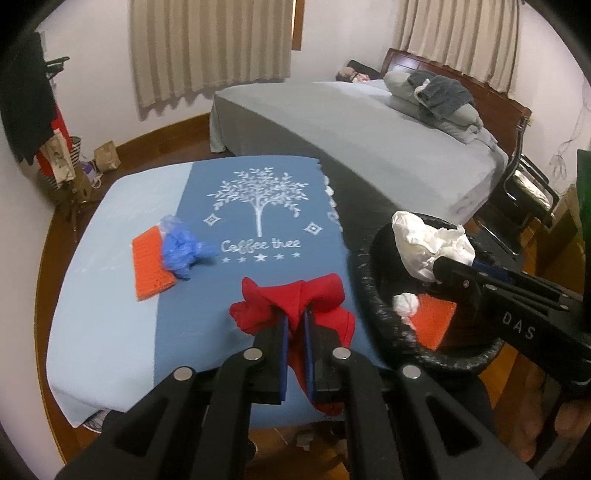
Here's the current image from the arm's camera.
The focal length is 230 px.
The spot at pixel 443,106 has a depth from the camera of 972 mm.
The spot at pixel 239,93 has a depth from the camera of 1211 mm.
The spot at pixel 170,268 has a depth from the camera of 299 mm.
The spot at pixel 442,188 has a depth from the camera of 625 mm.
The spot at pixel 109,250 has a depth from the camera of 339 mm.
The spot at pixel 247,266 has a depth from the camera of 345 mm.
